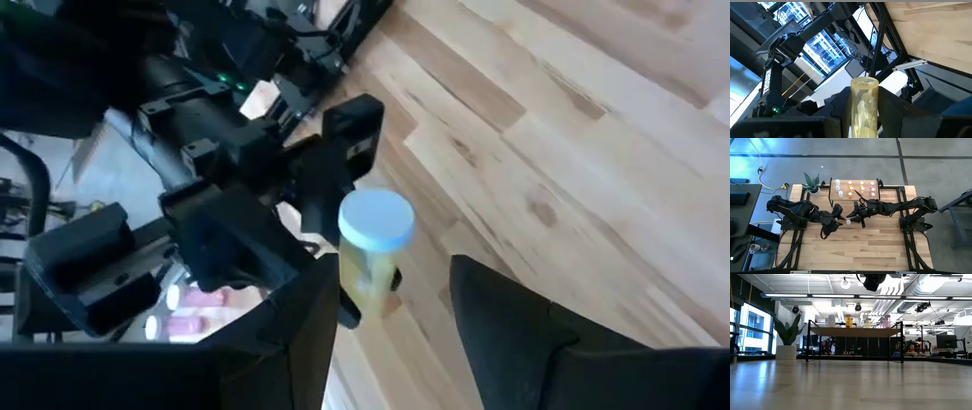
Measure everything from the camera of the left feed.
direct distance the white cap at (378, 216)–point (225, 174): 3.0 inches
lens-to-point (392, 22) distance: 22.4 inches
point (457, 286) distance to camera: 3.9 inches
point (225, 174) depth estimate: 6.4 inches
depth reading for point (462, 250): 17.1 inches
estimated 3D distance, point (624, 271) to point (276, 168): 13.1 inches
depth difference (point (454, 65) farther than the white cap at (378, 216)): 14.0 inches
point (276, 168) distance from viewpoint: 6.9 inches
